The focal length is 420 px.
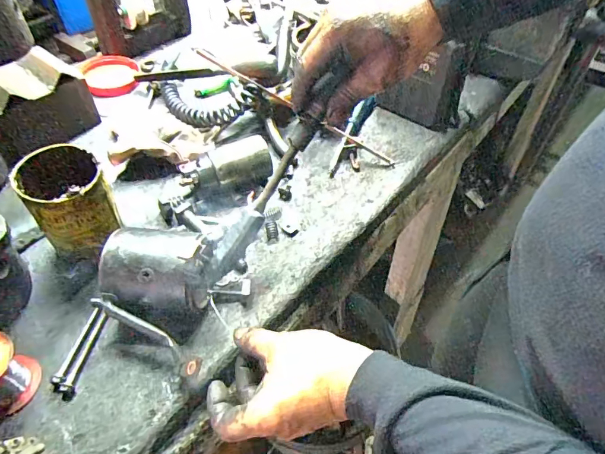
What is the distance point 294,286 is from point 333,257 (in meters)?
0.061

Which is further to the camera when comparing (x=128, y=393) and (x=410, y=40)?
(x=128, y=393)

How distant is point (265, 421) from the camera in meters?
0.315

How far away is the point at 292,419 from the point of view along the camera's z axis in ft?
1.033

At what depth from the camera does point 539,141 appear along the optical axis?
126.8 cm

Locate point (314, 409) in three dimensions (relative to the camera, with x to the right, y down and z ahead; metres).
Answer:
(0.009, 0.137, 0.316)

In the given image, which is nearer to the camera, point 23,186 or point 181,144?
point 23,186

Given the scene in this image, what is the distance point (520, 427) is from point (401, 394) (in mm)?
73

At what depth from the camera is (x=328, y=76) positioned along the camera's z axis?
0.363 metres

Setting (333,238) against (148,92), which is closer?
(333,238)

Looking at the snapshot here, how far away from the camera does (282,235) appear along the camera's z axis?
0.492 metres

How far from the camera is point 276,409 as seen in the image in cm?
31.3

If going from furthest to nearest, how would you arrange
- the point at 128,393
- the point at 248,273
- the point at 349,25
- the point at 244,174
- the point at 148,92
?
the point at 148,92 > the point at 244,174 > the point at 248,273 > the point at 128,393 > the point at 349,25

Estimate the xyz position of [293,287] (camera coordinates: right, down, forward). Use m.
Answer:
(-0.009, 0.064, 0.446)

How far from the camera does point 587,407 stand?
0.250 m

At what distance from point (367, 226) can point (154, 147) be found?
0.276 metres

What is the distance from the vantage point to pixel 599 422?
0.801ft

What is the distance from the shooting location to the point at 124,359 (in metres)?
0.393

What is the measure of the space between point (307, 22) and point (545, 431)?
0.646 metres

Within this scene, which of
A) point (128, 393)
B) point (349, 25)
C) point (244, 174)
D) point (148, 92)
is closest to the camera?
point (349, 25)

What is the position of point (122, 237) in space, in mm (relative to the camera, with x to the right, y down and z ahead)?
(-169, 10, 394)

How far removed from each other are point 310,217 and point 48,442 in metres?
0.332

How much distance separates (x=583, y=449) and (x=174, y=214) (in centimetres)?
42.0
